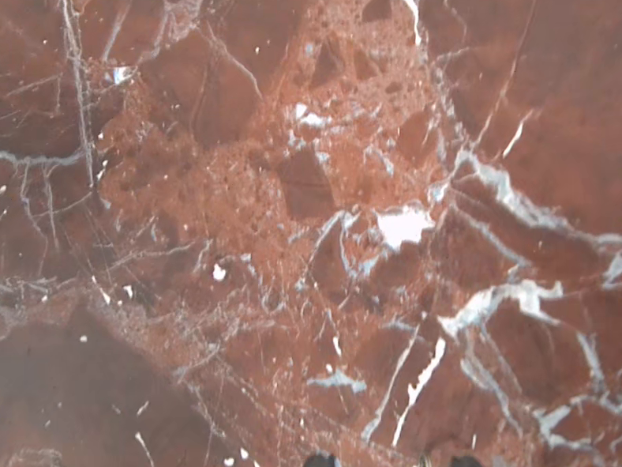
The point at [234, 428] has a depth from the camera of 8 in.
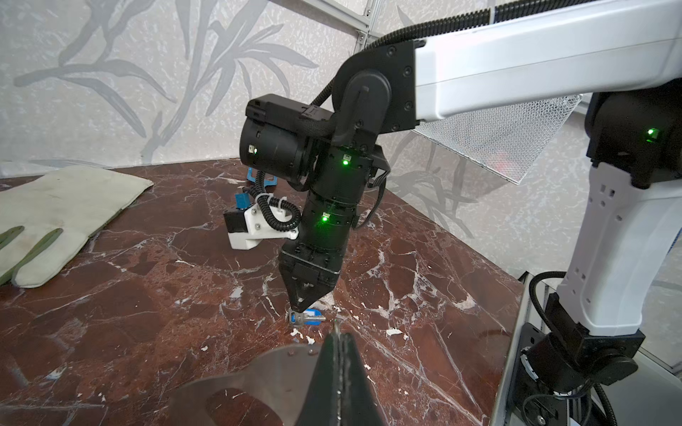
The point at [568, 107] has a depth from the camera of 19 in.
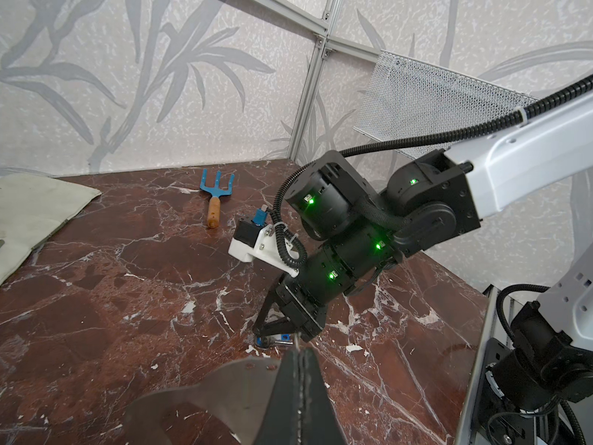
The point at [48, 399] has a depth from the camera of 9 in.
